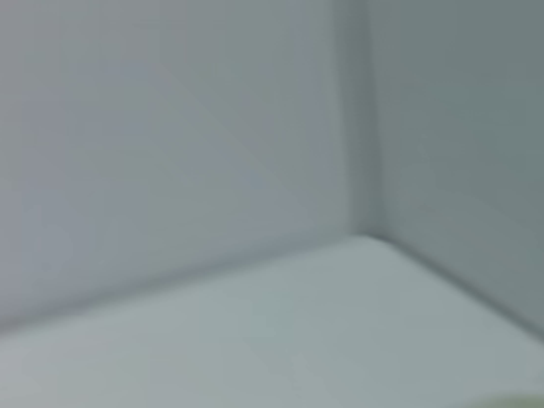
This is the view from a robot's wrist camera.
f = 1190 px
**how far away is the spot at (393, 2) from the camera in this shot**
It's 84.2 centimetres away.

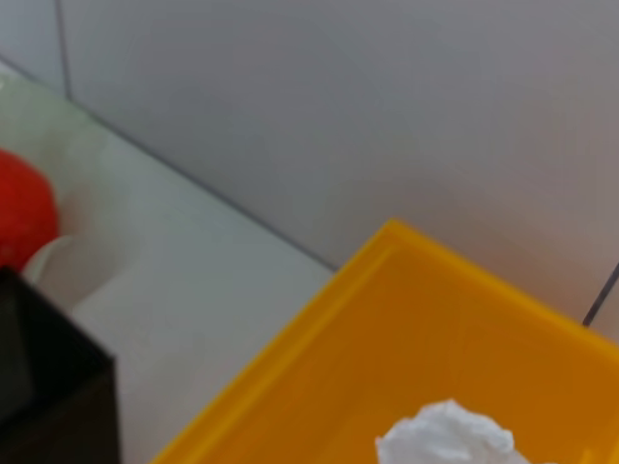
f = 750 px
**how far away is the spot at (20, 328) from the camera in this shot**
It's 33.4 centimetres away.

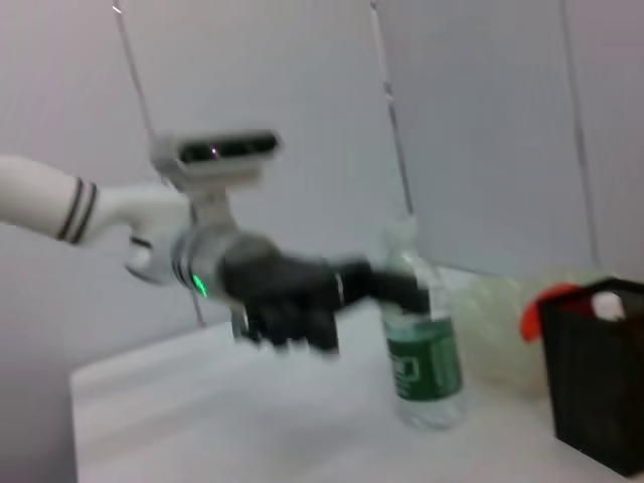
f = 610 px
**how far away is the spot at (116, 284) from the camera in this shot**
It's 90.6 centimetres away.

